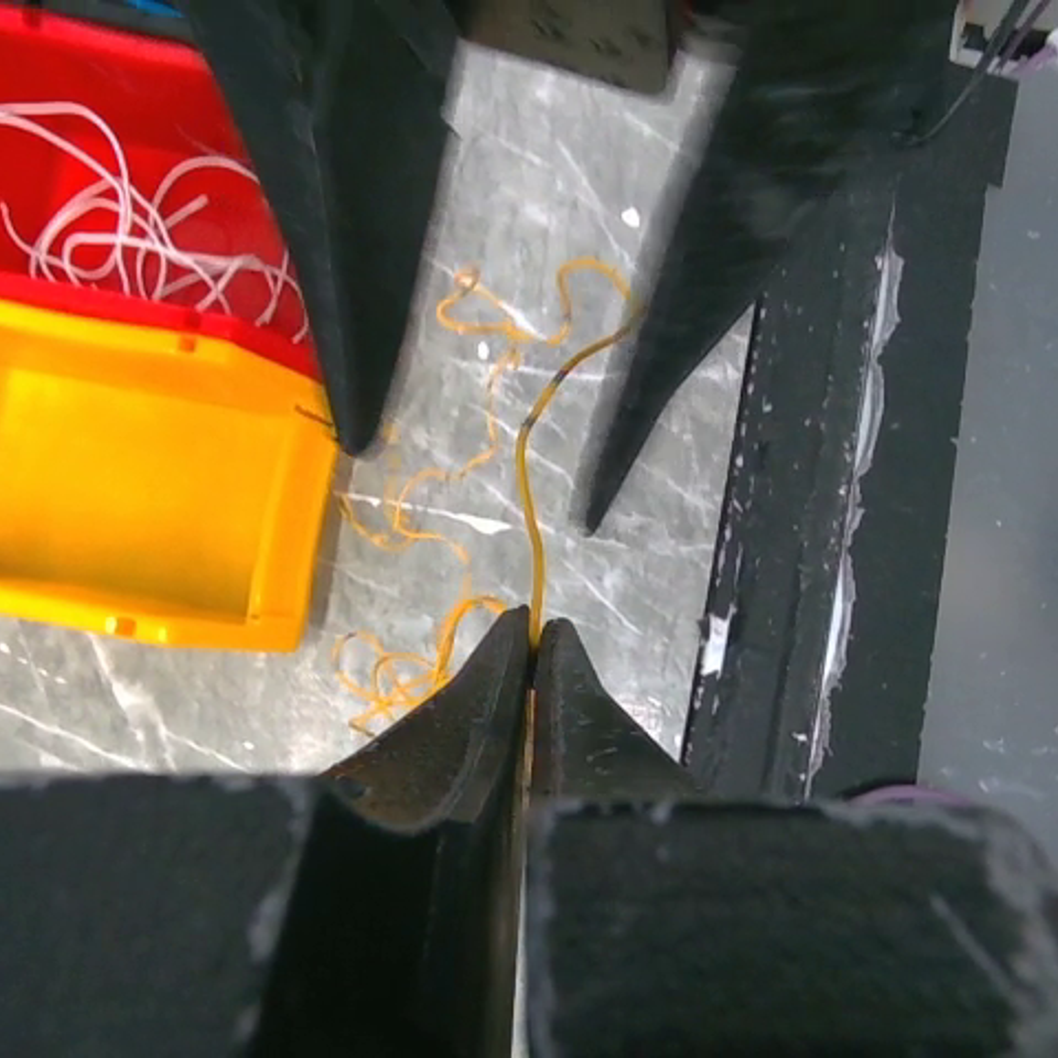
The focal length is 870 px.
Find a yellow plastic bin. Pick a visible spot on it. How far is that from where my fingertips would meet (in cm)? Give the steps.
Where the fingertips would meet: pixel (540, 637), depth ≈ 14.9 cm
Yellow plastic bin: pixel (120, 479), depth ≈ 40.7 cm
Ahead = object depth - fingertip depth = 40.7 - 14.9 = 25.8 cm
Right of the fingertips ≈ -21.0 cm
Down from the fingertips ≈ -4.4 cm
Straight-line distance = √(ahead² + right² + down²) = √(25.8² + (-21.0)² + (-4.4)²) = 33.6 cm
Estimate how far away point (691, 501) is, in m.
0.438
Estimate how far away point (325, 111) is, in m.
0.115
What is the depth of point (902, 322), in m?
0.457
